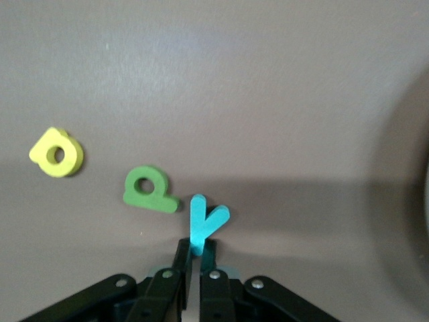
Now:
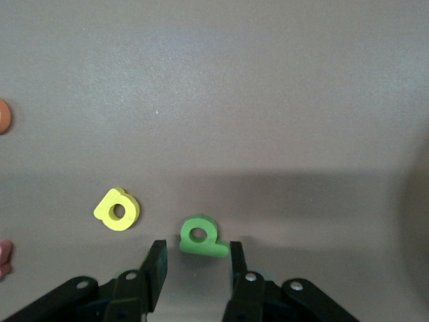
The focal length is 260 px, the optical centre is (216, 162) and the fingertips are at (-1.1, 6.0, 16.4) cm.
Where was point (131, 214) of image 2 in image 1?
[71, 159]
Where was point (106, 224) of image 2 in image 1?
[42, 168]
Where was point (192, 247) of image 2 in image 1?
[137, 200]
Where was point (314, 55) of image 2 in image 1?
out of view
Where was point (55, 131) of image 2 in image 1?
out of view
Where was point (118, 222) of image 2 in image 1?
[56, 167]
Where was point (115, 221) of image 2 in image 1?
[53, 165]
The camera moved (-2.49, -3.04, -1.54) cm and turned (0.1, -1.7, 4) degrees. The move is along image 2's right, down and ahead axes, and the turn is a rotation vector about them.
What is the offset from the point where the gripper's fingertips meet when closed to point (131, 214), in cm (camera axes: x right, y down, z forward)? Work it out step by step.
Same point in image 1: (71, 159)
Lens distortion: small
With the camera's turn undone = (71, 159) rotated by (-0.1, 1.7, -4) degrees = (81, 169)
Disparity in x = 81 - 131 = -50 px
Pixels from centre = 81 - 216 = -135 px
Depth = (focal length * move right - pixels from centre * move ahead) / disparity = (260 * (-2.49) - (-135) * (-1.54)) / (-50) = (-647.4 - 207.9) / (-50) = -855.3 / (-50) = 17.1 cm
Right of the camera = (x - centre x) * depth / focal length = (131 - 216) * 17.1 / 260 = -5.6 cm
Down from the camera = (y - centre y) * depth / focal length = (214 - 162) * 17.1 / 260 = 3.4 cm
Offset = (right, down, depth) - fingertips = (-5.6, 3.4, 17.1) - (-1.1, 6.0, 16.4) = (-4.5, -2.6, 0.7) cm
Is that point where the fingertips would close? no
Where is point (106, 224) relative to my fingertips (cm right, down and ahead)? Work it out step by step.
Same point in image 1: (42, 168)
Lens distortion: small
With the camera's turn undone = (42, 168) rotated by (-0.1, 1.7, -4) degrees = (54, 180)
Disparity in x = 54 - 106 = -52 px
Pixels from centre = 54 - 216 = -162 px
Depth = (focal length * move right - pixels from centre * move ahead) / disparity = (260 * (-2.49) - (-162) * (-1.54)) / (-52) = (-647.4 - 249.48) / (-52) = -896.88 / (-52) = 17.2 cm
Right of the camera = (x - centre x) * depth / focal length = (106 - 216) * 17.2 / 260 = -7.3 cm
Down from the camera = (y - centre y) * depth / focal length = (224 - 162) * 17.2 / 260 = 4.1 cm
Offset = (right, down, depth) - fingertips = (-7.3, 4.1, 17.2) - (-1.1, 6.0, 16.4) = (-6.2, -1.9, 0.8) cm
Is that point where the fingertips would close? no
